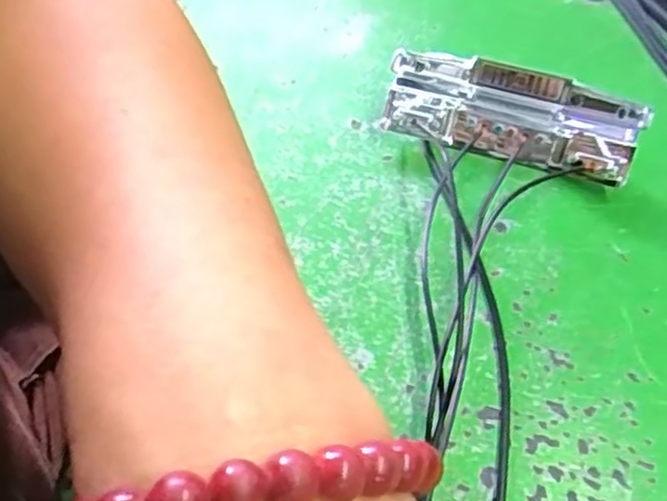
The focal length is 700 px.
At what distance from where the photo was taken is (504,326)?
9.27 inches

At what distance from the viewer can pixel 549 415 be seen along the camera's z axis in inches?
8.46

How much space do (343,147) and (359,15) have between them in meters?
0.094

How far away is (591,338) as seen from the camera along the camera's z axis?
232 mm

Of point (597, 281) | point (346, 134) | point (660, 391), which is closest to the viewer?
point (660, 391)

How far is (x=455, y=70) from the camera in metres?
0.290

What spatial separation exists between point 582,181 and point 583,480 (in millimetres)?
117

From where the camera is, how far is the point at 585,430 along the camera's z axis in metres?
0.212

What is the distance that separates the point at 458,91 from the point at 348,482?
21.9 cm

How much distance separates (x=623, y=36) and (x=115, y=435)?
32.3 centimetres

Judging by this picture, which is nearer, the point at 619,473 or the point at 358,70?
the point at 619,473

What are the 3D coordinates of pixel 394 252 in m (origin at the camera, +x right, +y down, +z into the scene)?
(0.022, 0.001, 0.255)

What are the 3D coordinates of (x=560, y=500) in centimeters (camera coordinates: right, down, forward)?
(6.5, 7.1, 19.9)

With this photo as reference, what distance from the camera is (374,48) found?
32.6 centimetres

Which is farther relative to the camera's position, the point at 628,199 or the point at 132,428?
the point at 628,199

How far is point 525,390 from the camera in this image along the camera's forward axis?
0.723ft

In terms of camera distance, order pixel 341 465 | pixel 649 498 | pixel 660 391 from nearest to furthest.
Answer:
pixel 341 465 < pixel 649 498 < pixel 660 391

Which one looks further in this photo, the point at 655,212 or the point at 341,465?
the point at 655,212

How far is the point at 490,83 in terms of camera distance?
289mm

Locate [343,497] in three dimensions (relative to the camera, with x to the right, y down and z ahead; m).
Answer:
(0.001, 0.035, 0.099)

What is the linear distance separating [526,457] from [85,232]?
0.472 feet

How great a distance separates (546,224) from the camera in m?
0.261

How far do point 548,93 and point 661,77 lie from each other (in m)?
0.085
